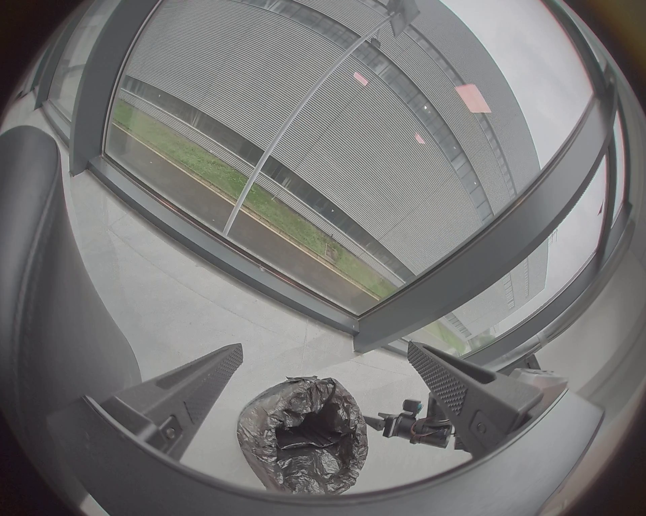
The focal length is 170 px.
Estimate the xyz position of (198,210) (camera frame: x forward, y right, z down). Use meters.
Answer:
(0.510, -0.428, -0.165)

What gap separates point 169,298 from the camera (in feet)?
1.257

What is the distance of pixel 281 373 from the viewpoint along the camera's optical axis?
1.559 feet

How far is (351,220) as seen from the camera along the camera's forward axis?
1.731 feet

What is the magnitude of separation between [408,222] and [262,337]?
59.5cm

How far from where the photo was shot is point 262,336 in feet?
1.689

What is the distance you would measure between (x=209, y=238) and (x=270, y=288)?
28.1 cm

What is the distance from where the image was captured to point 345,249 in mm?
594

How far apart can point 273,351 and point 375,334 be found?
0.422 metres

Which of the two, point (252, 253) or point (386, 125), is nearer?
point (386, 125)

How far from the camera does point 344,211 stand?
50.9 cm

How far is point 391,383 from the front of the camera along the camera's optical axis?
0.739 metres

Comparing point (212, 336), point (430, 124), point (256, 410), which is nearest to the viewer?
point (256, 410)

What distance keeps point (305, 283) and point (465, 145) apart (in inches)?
28.38

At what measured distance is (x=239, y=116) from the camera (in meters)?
0.342

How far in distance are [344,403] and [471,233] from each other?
681 mm

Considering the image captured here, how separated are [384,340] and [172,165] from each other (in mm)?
1001

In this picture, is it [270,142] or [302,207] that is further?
[302,207]

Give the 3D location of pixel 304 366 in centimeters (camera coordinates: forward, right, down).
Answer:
(54.1, -6.2, 37.3)

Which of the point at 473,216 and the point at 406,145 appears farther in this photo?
the point at 473,216

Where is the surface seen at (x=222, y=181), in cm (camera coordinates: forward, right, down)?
(45.3, -30.2, -23.2)

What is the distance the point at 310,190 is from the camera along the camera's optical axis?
0.473 meters

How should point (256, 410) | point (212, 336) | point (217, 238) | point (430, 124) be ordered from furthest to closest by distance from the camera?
point (217, 238) > point (212, 336) > point (430, 124) > point (256, 410)
